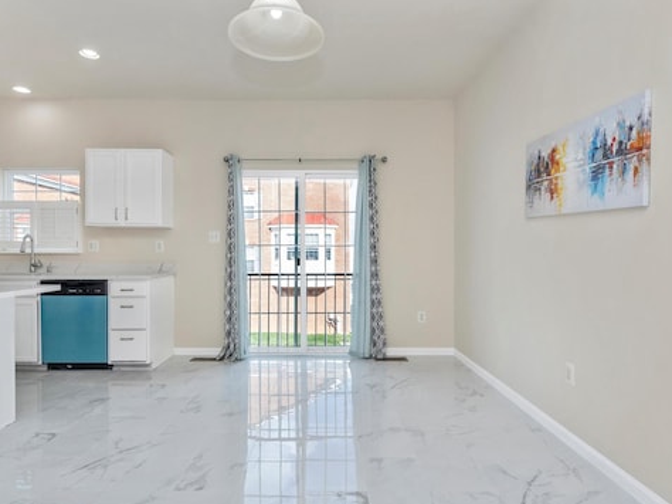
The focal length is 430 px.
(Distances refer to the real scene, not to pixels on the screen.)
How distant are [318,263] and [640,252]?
325cm

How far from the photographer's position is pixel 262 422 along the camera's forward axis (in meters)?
2.86

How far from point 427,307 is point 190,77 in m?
3.39

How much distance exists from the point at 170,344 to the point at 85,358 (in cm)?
86

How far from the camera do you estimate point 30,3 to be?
2.82m

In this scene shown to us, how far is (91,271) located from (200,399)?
223cm

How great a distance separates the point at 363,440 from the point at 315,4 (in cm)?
285

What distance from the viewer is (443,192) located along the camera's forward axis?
4.90 meters

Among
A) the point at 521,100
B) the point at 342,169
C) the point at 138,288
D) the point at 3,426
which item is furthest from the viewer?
the point at 342,169

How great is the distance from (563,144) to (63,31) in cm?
361

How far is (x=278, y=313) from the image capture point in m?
4.96

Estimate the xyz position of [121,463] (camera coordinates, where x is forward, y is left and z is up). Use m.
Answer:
(2.23, 1.17, -1.15)

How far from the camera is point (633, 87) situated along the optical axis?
2198 mm

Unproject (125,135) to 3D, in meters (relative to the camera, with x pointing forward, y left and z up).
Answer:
(4.64, 2.33, 1.28)

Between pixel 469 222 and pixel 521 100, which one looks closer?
pixel 521 100

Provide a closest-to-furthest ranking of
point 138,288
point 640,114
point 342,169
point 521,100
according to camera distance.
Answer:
point 640,114, point 521,100, point 138,288, point 342,169

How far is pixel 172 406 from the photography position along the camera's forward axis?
3111 millimetres

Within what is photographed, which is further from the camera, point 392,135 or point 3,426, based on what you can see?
point 392,135

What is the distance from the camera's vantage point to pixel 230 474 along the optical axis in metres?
2.16

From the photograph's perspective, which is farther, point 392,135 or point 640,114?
point 392,135

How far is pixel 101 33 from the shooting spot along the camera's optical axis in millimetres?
3222

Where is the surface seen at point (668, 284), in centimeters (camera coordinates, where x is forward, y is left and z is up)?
(196, -141, -14)

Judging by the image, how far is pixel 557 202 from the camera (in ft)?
9.16
